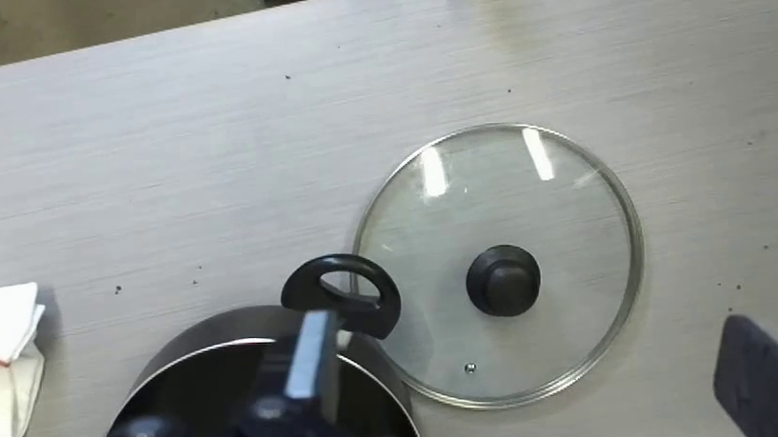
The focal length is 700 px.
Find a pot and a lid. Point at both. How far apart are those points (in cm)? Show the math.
Pot: at (202, 334), depth ≈ 54.1 cm
Lid: at (485, 210), depth ≈ 58.3 cm
Difference in the image plane ≈ 24.5 cm
Depth difference = 58.3 - 54.1 = 4.2 cm
Straight-line distance = sqrt(difference in the image plane^2 + depth difference^2) = sqrt(24.5^2 + 4.2^2) = 24.9 cm
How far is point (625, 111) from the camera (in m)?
0.57
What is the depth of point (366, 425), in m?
0.57
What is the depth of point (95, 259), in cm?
57.6
